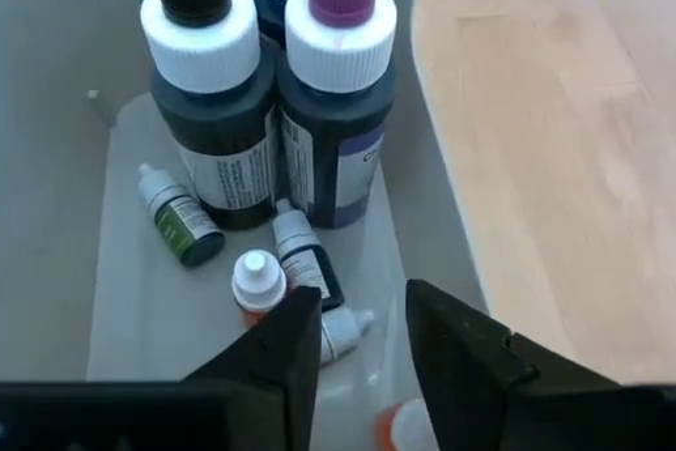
**If the green-labelled vial at (175, 217) is towed to the right on screen, is it being pulled toward the dark-labelled vial at (301, 258)?**
yes

**To grab the dark-labelled vial at (301, 258) from the side while staying clear of the green-labelled vial at (175, 217), approach from its right or left side, camera's view?**
right

**If the photo is revealed on screen with a downward wipe, which of the orange-bodied vial at (256, 285) or the green-labelled vial at (175, 217) shows up first?**
the green-labelled vial

